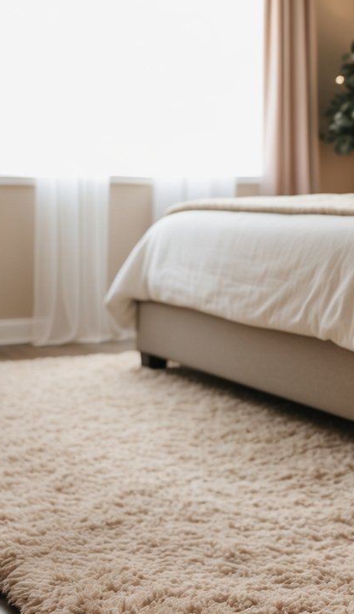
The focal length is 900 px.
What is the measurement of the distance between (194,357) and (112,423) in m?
0.63

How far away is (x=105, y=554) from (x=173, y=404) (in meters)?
1.41

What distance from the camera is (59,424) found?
10.5 ft

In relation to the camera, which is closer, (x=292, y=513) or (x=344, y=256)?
(x=292, y=513)

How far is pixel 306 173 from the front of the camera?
5.70 m

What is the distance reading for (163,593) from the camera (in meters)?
1.83

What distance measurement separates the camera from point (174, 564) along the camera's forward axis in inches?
78.3

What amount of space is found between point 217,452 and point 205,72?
9.97 feet

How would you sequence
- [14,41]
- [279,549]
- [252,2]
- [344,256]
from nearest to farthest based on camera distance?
[279,549] → [344,256] → [14,41] → [252,2]

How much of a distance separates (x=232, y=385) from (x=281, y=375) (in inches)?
24.8

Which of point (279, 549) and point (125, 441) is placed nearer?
point (279, 549)

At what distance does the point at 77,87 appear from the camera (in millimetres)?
4856

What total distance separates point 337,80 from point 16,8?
2153mm

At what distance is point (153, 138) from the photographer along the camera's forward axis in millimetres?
5192

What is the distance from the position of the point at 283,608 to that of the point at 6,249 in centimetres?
345

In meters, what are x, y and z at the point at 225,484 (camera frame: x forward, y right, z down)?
(2.53, 0.14, 0.49)

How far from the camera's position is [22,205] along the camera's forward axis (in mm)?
4905

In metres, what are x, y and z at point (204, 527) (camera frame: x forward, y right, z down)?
(2.20, 0.07, 0.53)

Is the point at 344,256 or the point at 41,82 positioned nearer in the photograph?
the point at 344,256

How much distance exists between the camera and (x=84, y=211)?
16.3ft

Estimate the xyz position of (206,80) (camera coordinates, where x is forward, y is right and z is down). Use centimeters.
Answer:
(527, 17, -135)

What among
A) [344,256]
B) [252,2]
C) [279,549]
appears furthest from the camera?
[252,2]

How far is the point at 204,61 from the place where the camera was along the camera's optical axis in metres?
5.25
